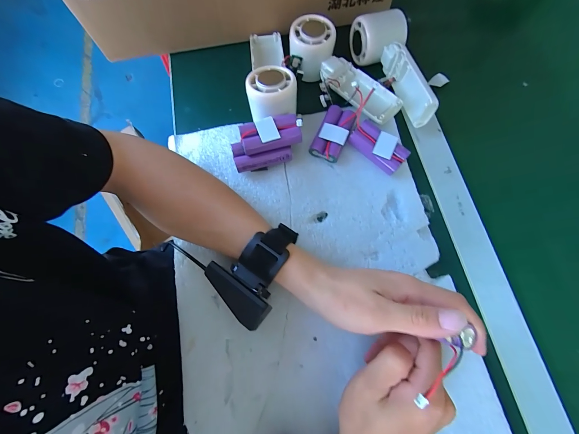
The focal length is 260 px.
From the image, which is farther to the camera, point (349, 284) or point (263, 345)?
point (263, 345)

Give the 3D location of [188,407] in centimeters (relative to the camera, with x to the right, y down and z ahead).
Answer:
(-9.1, 17.2, 23.5)

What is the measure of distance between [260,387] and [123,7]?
1.452 ft

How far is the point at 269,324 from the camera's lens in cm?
26.0

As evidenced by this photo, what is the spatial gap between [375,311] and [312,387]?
11.6 cm

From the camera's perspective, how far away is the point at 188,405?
0.24m

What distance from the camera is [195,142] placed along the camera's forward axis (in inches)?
12.91

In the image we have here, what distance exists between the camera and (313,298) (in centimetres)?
20.8

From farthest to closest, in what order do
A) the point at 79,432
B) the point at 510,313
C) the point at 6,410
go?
the point at 510,313 → the point at 79,432 → the point at 6,410

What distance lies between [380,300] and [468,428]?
0.17m

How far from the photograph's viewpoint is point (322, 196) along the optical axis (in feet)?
1.00

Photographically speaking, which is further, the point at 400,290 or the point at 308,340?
the point at 308,340

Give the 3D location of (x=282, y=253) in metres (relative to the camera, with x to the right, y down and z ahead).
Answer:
(-0.006, 0.031, 0.221)

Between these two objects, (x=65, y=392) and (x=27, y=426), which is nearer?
(x=27, y=426)

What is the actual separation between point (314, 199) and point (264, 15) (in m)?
0.28

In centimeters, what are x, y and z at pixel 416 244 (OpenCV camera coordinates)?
(13.7, 3.0, 28.4)

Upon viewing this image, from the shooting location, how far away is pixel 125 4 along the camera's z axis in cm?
30.5

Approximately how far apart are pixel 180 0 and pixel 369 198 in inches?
13.09

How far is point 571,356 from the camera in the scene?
47.0 centimetres

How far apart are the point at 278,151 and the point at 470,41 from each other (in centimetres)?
134.2

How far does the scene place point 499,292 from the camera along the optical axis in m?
0.28

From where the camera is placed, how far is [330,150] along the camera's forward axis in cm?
30.2

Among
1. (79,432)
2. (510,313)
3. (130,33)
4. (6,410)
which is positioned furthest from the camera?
(130,33)
